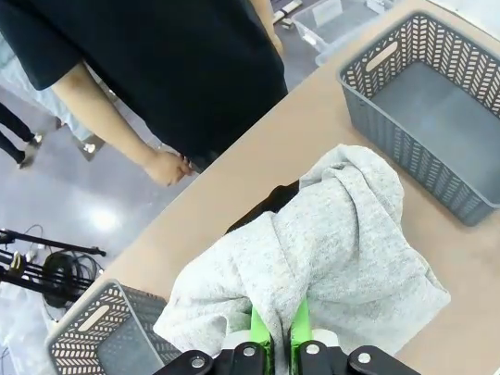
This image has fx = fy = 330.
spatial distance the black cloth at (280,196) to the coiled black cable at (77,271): 1788 millimeters
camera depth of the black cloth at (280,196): 458 millimeters
